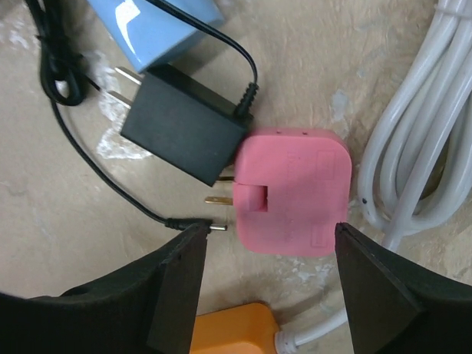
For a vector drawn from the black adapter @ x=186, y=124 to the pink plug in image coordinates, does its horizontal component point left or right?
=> Right
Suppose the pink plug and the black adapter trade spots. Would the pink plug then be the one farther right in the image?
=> No
